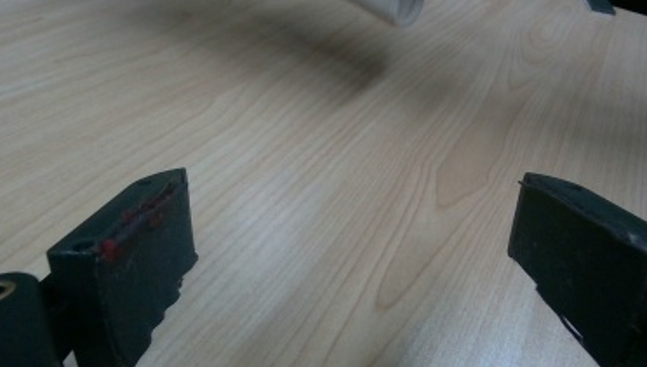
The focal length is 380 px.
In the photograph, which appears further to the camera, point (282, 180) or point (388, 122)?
point (388, 122)

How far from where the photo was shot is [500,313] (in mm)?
136

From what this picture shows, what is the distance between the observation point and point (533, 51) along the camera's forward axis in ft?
0.95

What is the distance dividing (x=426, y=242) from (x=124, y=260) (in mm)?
118

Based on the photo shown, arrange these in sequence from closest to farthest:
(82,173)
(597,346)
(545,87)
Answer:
1. (597,346)
2. (82,173)
3. (545,87)

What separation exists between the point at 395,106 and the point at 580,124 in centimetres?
11.2

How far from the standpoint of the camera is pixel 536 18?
0.34 m

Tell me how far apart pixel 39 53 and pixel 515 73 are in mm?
307

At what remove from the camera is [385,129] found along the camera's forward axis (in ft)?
0.67

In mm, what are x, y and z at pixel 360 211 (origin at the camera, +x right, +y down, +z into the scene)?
(16, 12, 162)

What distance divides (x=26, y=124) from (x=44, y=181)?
0.04 meters

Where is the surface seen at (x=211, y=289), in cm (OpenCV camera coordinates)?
(-3.9, 3.7, 13.0)

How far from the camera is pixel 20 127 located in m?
0.17

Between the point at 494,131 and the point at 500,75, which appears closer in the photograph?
the point at 494,131

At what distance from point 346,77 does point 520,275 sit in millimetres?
148

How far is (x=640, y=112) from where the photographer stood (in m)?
0.24

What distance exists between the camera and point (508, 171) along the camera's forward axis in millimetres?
191

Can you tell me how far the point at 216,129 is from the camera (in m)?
0.19

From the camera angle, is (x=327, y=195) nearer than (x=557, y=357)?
No

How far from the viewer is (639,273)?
0.06 meters

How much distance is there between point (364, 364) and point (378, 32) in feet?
0.79

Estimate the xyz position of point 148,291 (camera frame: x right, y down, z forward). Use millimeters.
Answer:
(-34, 21, 73)

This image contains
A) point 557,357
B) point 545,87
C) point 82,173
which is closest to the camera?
point 557,357
